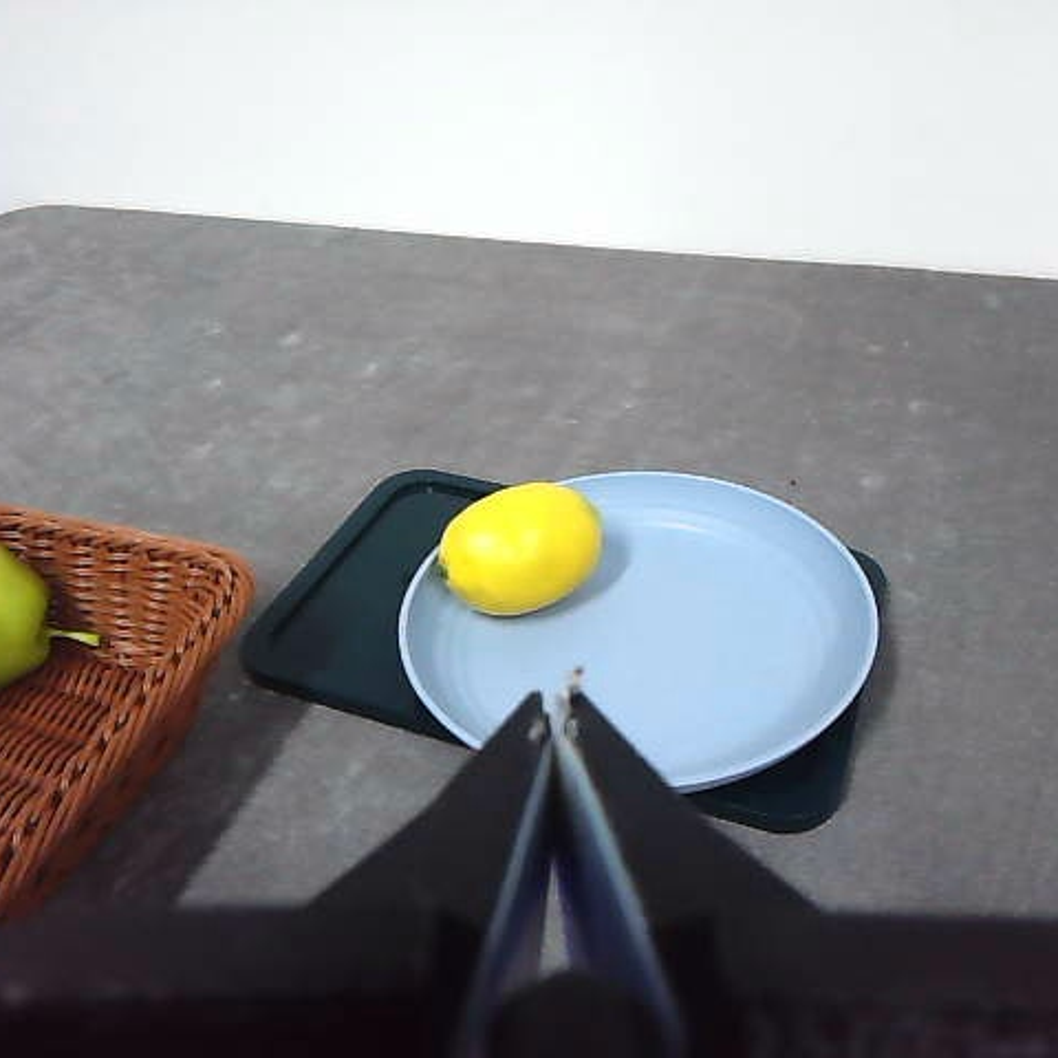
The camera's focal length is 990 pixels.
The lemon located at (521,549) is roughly 7.2 cm across.
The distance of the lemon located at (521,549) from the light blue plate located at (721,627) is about 9.6 cm.
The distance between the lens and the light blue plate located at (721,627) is 43.7 cm.
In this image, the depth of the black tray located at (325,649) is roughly 44.7 cm.
